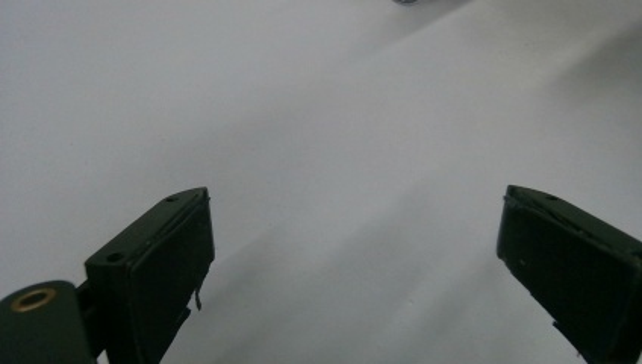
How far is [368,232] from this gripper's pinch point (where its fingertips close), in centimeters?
1.9

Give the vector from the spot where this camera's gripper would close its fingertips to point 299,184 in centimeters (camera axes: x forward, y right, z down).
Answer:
(2.2, -1.9, -0.7)

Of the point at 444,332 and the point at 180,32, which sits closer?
the point at 444,332

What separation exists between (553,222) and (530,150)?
0.093 metres

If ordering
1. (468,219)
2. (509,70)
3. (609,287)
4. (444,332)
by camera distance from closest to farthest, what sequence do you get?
(609,287), (444,332), (468,219), (509,70)

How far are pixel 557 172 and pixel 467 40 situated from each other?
9.2 centimetres

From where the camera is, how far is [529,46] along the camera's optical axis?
0.188 m

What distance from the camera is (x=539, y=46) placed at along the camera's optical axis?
0.189 m

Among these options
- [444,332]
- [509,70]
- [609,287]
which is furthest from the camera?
[509,70]

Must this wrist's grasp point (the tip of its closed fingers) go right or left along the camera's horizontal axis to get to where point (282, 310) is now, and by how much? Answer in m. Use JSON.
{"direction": "left", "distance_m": 0.023}

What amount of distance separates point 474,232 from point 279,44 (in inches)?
5.35

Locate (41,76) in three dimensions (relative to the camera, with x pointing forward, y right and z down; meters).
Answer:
(0.160, -0.137, -0.052)

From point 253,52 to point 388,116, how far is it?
0.263 ft

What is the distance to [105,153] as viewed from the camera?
0.139m

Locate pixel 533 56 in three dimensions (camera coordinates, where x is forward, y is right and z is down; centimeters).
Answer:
(18.3, 11.9, -7.1)

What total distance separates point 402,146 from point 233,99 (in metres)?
0.082

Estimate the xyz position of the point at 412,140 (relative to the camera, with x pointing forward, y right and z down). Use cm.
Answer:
(15.0, 4.1, -1.9)

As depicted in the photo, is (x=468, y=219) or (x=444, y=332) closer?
(x=444, y=332)

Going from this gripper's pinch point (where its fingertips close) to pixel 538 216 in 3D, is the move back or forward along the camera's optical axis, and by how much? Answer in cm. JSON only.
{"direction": "back", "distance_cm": 3.9}

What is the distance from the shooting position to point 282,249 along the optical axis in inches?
4.77

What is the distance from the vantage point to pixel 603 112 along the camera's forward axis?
0.536 feet

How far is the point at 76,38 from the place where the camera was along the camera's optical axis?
17.5cm

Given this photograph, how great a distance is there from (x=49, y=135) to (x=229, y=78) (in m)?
0.083

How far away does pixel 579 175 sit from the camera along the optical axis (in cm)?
14.4

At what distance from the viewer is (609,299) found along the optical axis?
0.200 feet

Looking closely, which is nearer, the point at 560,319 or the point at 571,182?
the point at 560,319

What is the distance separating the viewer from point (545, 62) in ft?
0.595
